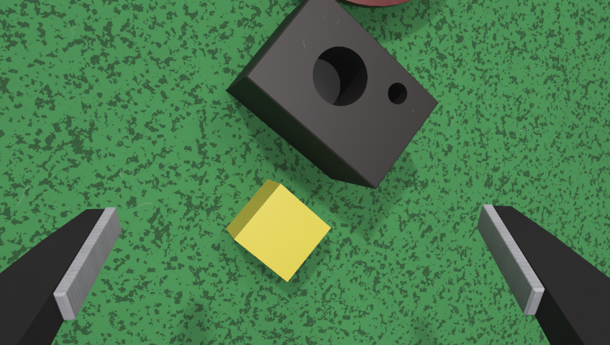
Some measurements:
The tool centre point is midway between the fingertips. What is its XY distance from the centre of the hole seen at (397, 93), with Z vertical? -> ~2.4 inches
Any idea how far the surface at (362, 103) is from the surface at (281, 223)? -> ~2.2 inches
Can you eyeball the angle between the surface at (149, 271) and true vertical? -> ~90 degrees
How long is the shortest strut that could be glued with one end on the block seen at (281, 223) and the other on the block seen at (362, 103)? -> ~0.7 inches
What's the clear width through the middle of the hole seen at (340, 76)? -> ~0.8 inches
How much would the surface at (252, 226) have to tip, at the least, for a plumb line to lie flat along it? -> ~90 degrees
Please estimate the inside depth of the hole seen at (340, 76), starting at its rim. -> ~1.0 inches
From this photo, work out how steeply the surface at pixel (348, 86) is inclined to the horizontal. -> ~90 degrees
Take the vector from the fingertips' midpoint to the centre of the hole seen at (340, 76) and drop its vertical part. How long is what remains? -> ~1.9 inches
